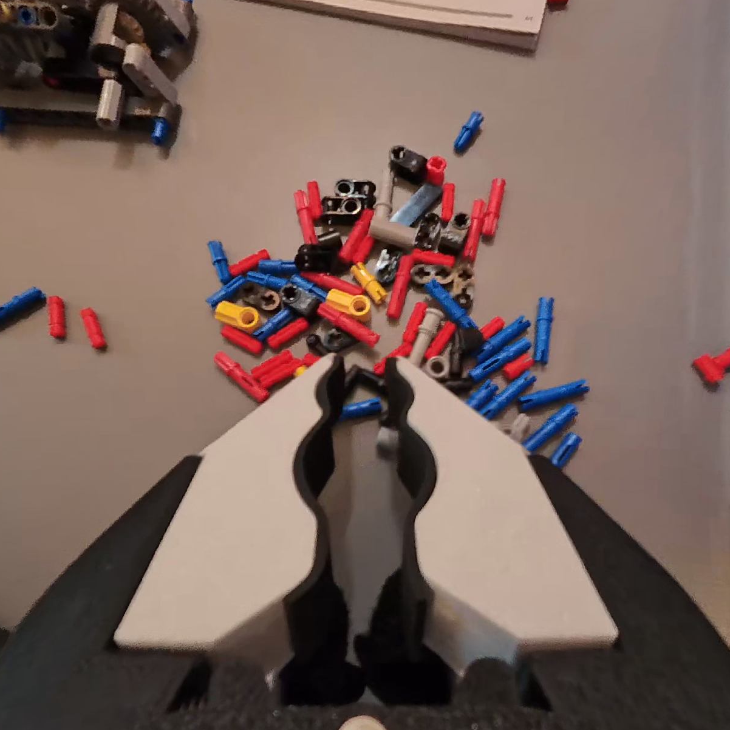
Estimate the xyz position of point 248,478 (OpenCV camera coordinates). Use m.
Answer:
(-0.021, 0.021, 0.089)

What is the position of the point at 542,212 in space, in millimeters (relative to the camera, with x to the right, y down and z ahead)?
(67, -56, 190)

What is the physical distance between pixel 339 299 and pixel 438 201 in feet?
0.187

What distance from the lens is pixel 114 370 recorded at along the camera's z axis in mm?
176

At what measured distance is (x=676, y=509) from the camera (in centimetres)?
15.3

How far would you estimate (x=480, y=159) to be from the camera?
0.651 feet

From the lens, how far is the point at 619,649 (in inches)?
2.31

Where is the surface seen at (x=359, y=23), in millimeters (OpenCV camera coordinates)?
(-2, -141, 222)

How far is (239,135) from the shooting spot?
20.6 cm

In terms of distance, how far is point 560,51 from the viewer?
213 mm

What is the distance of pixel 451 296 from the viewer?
17.7 centimetres

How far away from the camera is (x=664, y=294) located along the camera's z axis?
178 millimetres

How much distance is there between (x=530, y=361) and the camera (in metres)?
0.167

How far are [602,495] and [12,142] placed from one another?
261 millimetres
